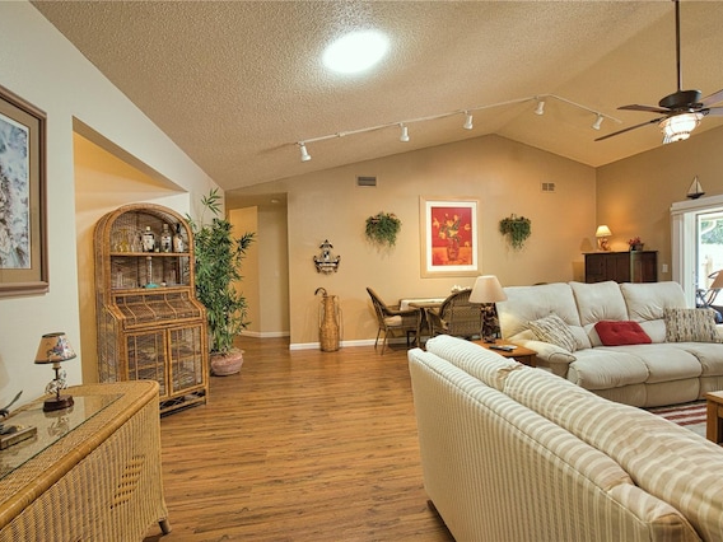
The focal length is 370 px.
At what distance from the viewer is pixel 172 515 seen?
77.7 inches

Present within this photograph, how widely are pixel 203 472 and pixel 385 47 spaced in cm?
330

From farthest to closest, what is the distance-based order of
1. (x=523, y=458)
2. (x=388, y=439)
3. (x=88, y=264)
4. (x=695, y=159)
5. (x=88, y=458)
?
1. (x=695, y=159)
2. (x=88, y=264)
3. (x=388, y=439)
4. (x=88, y=458)
5. (x=523, y=458)

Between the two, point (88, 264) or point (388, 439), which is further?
point (88, 264)

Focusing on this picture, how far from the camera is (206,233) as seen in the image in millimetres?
4225

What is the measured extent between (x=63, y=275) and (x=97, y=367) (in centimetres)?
183

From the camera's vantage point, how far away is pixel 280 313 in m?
7.32

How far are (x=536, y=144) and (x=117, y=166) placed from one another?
6.46 metres

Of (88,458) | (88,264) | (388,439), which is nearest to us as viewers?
(88,458)

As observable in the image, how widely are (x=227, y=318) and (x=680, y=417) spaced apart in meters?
4.62

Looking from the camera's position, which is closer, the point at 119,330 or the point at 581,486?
the point at 581,486

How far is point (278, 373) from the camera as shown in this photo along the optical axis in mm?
4647

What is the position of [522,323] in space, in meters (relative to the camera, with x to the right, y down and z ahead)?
(1.54, 0.50, 3.42)

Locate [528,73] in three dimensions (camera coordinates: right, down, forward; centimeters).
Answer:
(190, -224, 406)

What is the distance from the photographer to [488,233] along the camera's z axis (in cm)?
658

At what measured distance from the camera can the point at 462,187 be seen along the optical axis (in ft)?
21.3

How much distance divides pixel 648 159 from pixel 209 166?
6.65 metres

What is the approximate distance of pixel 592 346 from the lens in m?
3.46

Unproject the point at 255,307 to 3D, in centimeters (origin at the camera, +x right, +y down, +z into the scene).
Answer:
(-209, 72, 735)

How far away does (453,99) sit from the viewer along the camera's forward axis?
170 inches

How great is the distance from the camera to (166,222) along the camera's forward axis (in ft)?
12.3

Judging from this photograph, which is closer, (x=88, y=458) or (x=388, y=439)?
(x=88, y=458)

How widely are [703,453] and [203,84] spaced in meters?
3.20
